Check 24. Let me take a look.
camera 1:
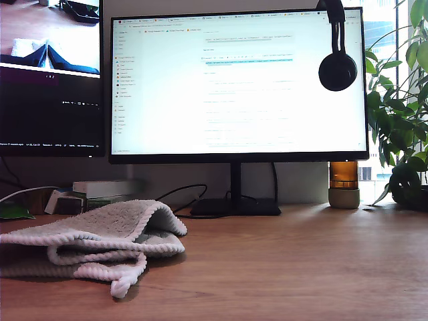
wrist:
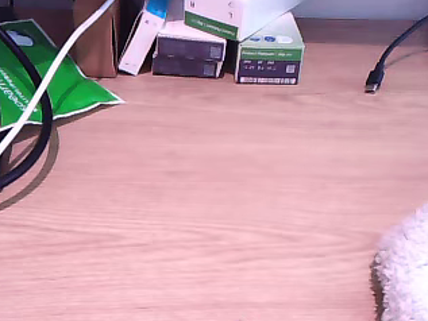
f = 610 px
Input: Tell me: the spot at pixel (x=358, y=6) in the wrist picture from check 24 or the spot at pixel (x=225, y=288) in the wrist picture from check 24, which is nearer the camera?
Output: Should be the spot at pixel (x=225, y=288) in the wrist picture from check 24.
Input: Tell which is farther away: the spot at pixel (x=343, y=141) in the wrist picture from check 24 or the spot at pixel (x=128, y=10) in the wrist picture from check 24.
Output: Farther: the spot at pixel (x=128, y=10) in the wrist picture from check 24
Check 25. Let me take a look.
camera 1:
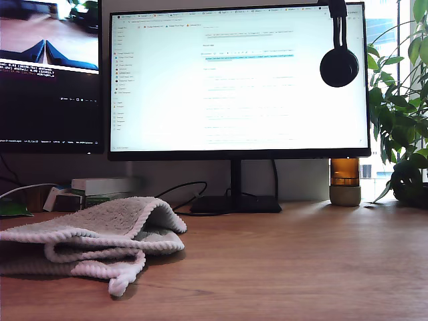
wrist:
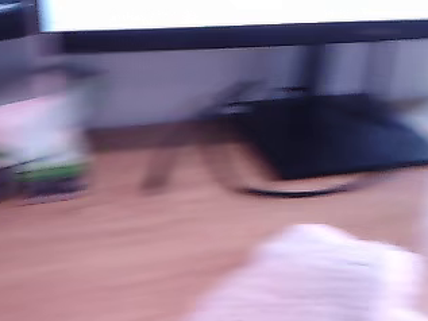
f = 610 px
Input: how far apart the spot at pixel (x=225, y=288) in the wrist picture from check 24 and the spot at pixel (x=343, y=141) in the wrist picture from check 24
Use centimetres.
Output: ~16.3 centimetres
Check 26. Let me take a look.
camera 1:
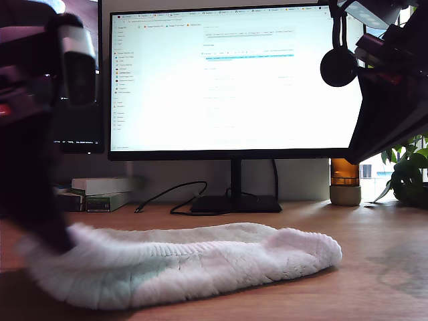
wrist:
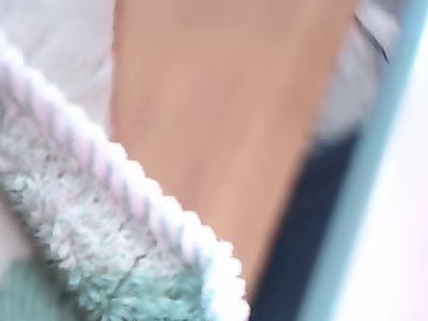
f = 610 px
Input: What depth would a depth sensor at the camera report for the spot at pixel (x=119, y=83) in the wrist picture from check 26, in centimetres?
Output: About 18.7 centimetres.
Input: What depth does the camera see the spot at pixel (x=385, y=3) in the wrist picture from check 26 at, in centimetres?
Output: It's roughly 24.4 centimetres from the lens.
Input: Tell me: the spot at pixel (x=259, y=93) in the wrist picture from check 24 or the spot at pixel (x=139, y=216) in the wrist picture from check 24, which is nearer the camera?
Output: The spot at pixel (x=139, y=216) in the wrist picture from check 24, I think.
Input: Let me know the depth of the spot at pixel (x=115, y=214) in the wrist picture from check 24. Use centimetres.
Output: Around 33.3 centimetres.
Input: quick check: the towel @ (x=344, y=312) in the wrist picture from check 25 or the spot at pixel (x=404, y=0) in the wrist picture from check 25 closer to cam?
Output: I'd say the towel @ (x=344, y=312) in the wrist picture from check 25.
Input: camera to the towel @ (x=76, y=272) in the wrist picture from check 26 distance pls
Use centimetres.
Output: 15.9 centimetres.
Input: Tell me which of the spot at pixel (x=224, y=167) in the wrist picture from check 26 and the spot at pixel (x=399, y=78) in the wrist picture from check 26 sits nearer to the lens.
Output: The closer one is the spot at pixel (x=224, y=167) in the wrist picture from check 26.
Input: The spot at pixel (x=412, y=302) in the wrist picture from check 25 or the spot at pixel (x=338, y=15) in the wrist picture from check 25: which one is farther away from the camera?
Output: I'd go with the spot at pixel (x=338, y=15) in the wrist picture from check 25.
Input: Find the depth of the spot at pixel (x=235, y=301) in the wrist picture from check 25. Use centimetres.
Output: Roughly 36.5 centimetres.
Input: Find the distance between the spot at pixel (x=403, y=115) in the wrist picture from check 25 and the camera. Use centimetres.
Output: Approximately 67.3 centimetres.
